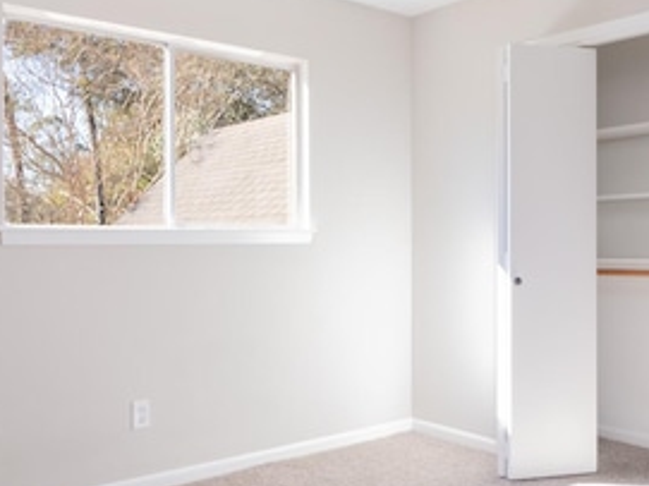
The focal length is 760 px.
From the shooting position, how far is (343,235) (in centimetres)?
427

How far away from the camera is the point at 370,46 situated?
4.41m

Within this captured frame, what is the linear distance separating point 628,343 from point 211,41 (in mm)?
2808

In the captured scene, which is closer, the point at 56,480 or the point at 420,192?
the point at 56,480

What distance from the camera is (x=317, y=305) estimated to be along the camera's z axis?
417cm

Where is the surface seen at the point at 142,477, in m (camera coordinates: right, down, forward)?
(-0.83, 1.08, 3.53)

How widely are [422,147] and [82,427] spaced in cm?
244

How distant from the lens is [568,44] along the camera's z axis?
3.78 metres

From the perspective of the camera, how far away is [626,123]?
434 centimetres

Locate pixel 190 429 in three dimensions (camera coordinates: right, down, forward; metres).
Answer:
(-0.64, 0.90, 3.69)

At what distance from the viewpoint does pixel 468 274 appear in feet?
14.0

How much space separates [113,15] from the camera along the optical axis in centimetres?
348

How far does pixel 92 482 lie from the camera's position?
3392mm

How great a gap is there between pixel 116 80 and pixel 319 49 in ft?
3.77

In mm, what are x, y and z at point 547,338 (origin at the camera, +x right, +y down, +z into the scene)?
(1096, 471, 3662)

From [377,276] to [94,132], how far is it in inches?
69.6

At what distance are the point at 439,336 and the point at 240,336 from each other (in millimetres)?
1235

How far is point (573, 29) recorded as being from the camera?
12.2 ft

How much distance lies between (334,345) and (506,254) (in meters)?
1.13

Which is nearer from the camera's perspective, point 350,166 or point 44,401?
point 44,401

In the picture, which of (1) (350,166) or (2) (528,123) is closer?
(2) (528,123)
